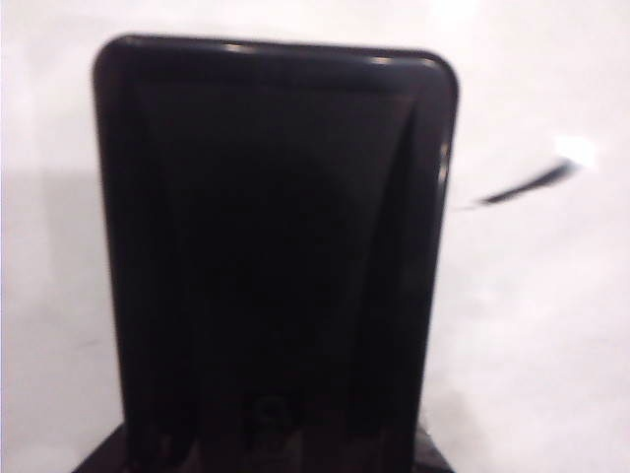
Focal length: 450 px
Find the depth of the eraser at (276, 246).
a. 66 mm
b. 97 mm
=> a
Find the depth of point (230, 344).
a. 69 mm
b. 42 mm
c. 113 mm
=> a
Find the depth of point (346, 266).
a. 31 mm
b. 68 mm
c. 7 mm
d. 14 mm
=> b
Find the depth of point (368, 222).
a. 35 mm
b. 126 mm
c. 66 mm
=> c
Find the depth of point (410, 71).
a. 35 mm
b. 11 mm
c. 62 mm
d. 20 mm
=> c
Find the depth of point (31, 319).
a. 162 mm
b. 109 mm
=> b
